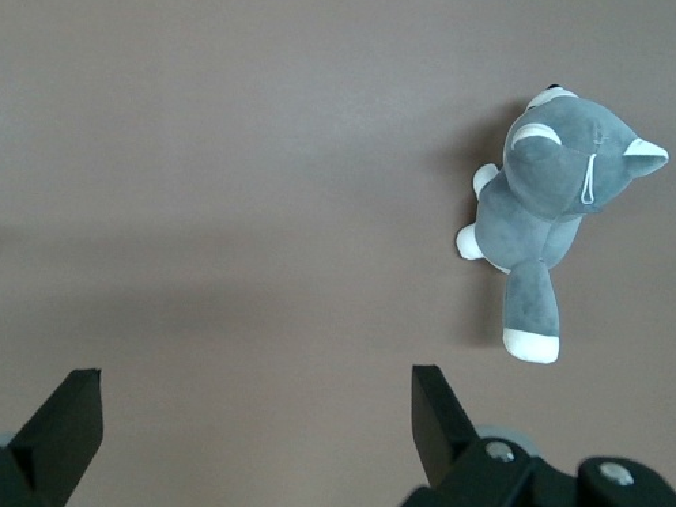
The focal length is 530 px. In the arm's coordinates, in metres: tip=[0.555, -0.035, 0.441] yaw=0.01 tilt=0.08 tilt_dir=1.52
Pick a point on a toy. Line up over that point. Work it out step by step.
Toy: at (570, 154)
Going straight down, the gripper lands at: (276, 221)
Offset right in the picture ≈ 0.261 m
Offset up in the picture ≈ 0.072 m
Picture right, in the arm's axes = (cos(yaw), sin(yaw)) = (cos(0.01), sin(0.01)) = (1.000, 0.010)
Picture up, in the arm's axes = (-sin(yaw), cos(yaw)) = (-0.010, 1.000)
Move = offset right × picture right + offset up × picture up = 0.261 × (1.000, 0.010) + 0.072 × (-0.010, 1.000) = (0.260, 0.075) m
Goal = tip + move = (0.555, -0.035) + (0.260, 0.075) = (0.815, 0.040) m
Length of the move = √(0.260² + 0.075²) = 0.271 m
Lined up to begin with (within 0.02 m)? 0.271 ≥ 0.02, so no
